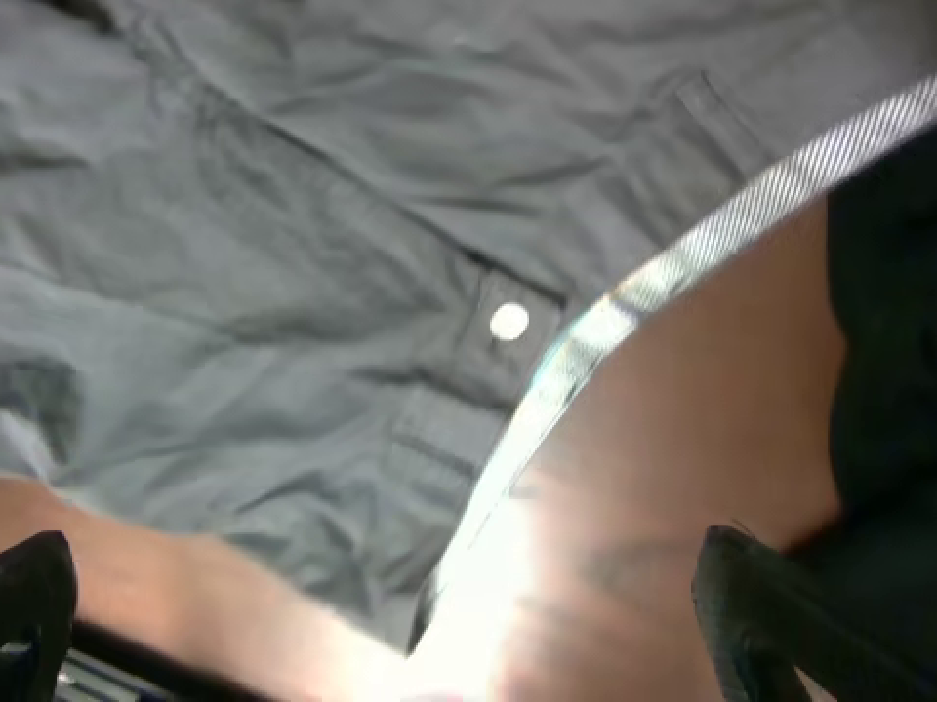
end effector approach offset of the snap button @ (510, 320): 0.216 metres
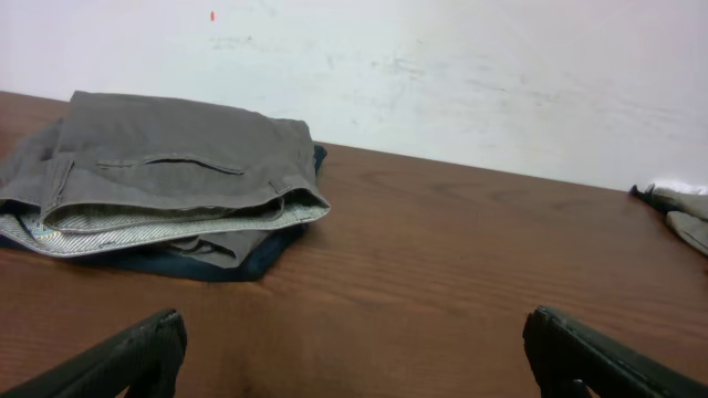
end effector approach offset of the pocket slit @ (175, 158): 0.249 metres
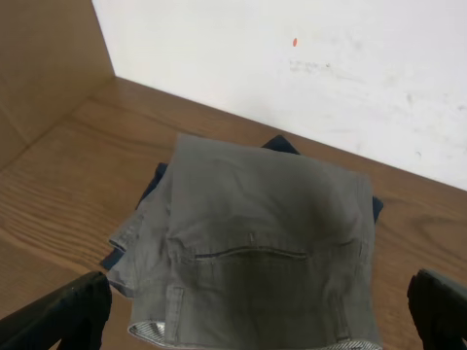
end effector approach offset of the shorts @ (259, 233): 0.226 metres
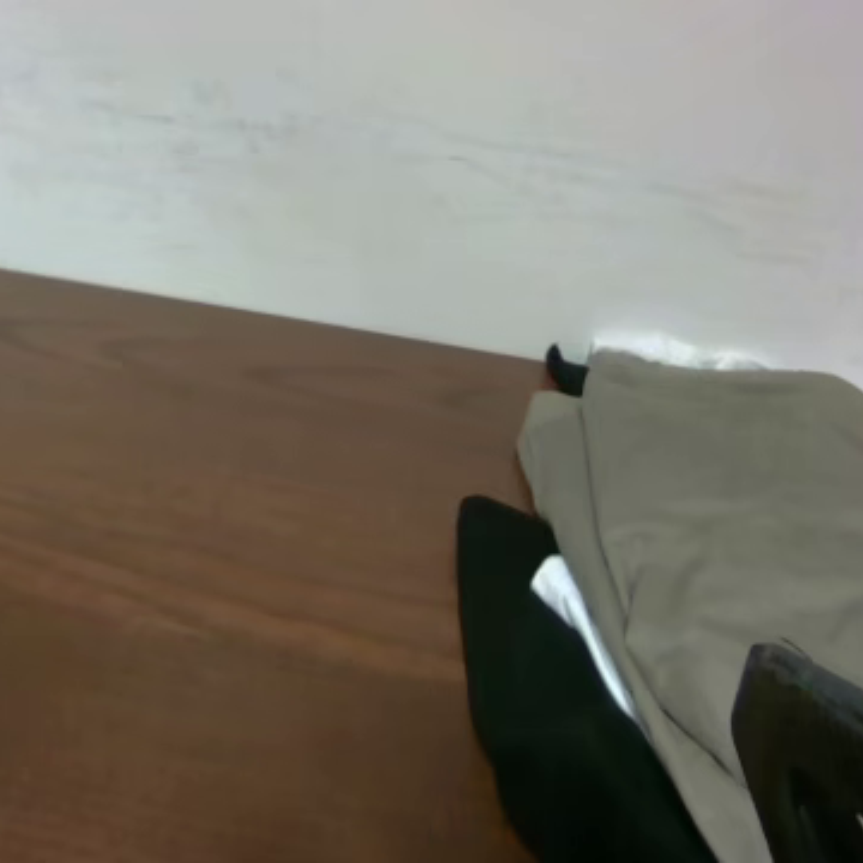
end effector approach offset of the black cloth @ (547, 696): 0.168 metres
